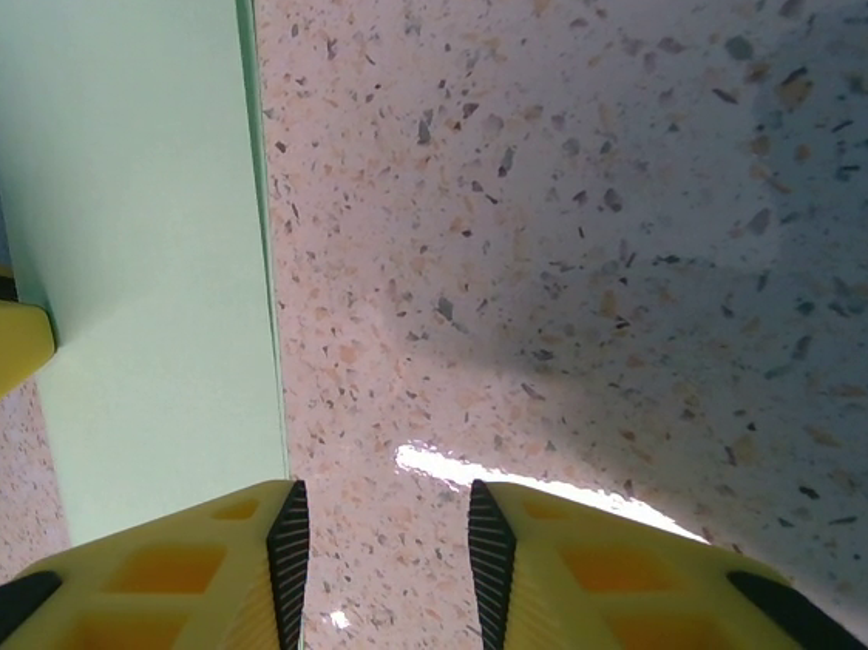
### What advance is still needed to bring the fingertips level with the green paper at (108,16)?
Something like 93 mm.

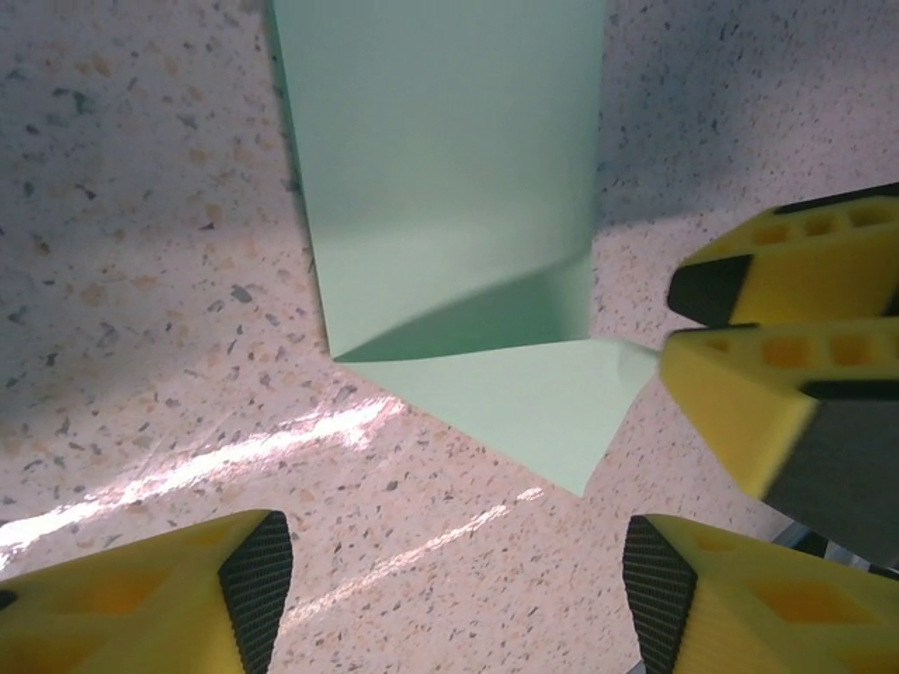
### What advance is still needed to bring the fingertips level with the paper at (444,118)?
Something like 83 mm.

